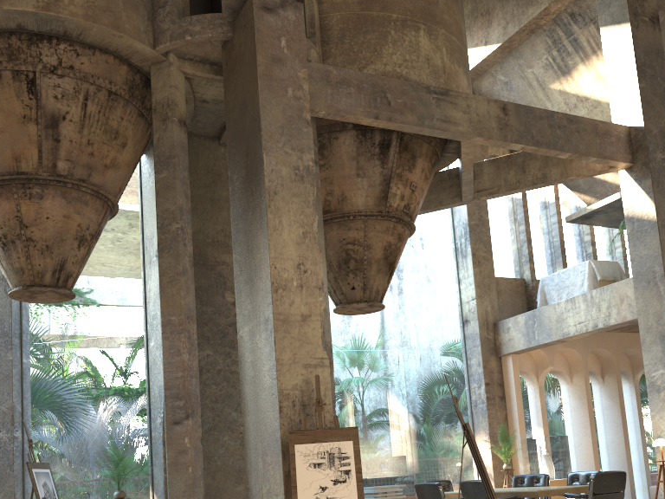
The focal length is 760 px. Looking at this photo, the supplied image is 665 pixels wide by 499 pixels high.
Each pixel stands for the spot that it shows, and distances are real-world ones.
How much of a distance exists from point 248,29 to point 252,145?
53.9 inches

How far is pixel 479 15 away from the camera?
1681 cm

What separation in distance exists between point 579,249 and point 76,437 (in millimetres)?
37076

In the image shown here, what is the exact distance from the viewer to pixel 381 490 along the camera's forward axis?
3146 centimetres

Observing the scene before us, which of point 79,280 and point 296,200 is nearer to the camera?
point 296,200

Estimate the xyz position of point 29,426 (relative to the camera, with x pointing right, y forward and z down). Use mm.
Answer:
(-15050, 36686, 8690)

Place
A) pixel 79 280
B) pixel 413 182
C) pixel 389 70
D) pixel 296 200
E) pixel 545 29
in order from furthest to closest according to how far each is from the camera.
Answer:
pixel 79 280, pixel 545 29, pixel 413 182, pixel 389 70, pixel 296 200

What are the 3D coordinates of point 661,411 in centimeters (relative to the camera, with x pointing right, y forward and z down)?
(510, 1158, 248)

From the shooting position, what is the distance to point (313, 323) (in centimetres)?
816

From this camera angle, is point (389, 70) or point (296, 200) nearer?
point (296, 200)

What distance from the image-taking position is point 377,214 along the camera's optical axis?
1156 cm

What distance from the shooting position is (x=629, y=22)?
13143 millimetres

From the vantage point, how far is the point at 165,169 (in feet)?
31.5

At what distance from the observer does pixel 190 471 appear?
8.47 metres

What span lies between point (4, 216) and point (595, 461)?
12.5 m

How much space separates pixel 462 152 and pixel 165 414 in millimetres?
5911

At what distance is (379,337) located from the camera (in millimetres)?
54006

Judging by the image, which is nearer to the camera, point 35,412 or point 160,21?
point 160,21

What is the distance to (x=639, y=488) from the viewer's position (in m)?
53.0

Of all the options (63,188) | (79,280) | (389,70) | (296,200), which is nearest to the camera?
(296,200)

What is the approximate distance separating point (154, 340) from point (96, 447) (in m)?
32.5

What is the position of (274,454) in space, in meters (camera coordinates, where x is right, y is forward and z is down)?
(-0.60, 7.70, 2.12)

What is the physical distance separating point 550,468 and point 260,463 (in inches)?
1747
